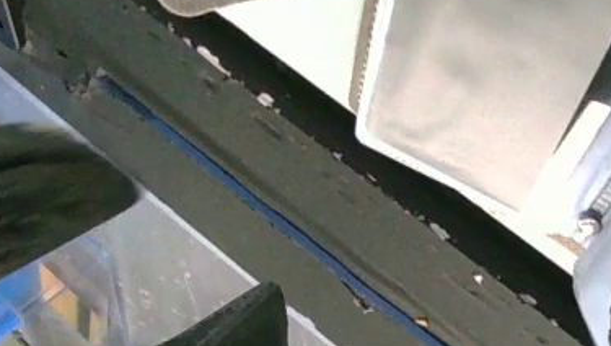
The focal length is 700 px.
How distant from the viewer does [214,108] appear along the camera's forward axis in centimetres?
28.1

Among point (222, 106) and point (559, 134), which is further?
point (222, 106)

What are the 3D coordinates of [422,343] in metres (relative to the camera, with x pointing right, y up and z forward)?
(0.046, -0.067, 0.268)

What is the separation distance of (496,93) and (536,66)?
0.014 metres

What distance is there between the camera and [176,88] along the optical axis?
29.2 centimetres

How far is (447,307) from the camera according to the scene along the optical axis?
9.82 inches

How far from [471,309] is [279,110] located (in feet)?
0.317

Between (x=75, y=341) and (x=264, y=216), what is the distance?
1.344 ft

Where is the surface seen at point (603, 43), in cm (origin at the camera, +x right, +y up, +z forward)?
(6.1, 2.7, 13.7)

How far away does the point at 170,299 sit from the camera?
17.88 inches

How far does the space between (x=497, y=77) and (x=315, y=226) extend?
0.133 m

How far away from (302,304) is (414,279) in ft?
0.276

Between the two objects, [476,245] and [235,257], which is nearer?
[476,245]

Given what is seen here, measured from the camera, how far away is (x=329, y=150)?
24.4cm

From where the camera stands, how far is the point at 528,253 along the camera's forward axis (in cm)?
20.6

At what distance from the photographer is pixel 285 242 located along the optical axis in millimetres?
298

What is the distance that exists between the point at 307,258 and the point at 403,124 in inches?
4.61

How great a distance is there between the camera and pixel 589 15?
135 millimetres

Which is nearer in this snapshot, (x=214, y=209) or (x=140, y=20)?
(x=140, y=20)

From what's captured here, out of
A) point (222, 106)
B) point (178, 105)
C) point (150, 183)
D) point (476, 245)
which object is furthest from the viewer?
point (150, 183)

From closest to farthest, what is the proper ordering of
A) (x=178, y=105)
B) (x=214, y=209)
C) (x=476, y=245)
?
(x=476, y=245)
(x=178, y=105)
(x=214, y=209)

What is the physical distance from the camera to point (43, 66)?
14.15 inches

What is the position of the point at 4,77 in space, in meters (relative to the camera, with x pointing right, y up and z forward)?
(-0.152, 0.048, 0.405)
